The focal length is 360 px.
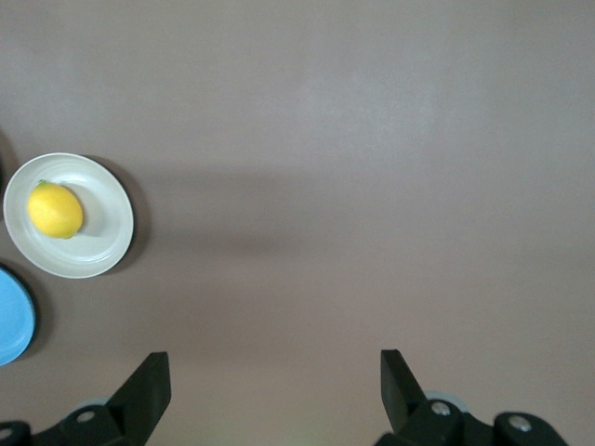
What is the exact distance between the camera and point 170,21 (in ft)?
1.671

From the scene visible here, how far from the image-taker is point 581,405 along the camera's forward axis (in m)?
0.646

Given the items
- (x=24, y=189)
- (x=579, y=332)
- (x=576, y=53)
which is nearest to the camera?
(x=576, y=53)

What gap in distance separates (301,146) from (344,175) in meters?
0.079

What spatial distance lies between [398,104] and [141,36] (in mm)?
386

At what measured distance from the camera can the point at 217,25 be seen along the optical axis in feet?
1.672

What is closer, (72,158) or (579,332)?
(72,158)

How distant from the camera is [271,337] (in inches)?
24.47

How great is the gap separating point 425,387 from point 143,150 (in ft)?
2.051

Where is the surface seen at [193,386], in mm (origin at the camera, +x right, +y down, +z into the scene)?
(-192, 294, 646)

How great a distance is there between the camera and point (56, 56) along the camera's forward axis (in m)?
0.522

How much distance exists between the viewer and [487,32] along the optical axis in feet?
1.661

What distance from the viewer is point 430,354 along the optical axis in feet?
2.052

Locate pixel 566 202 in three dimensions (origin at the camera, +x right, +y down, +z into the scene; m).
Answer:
(0.420, -0.035, 0.561)

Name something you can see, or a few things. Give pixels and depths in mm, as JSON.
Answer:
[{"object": "lemon", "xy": [56, 209], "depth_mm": 515}]

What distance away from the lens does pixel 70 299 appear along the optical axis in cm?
61.2

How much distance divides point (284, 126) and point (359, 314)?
0.331 metres

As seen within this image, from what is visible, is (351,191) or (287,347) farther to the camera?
(287,347)
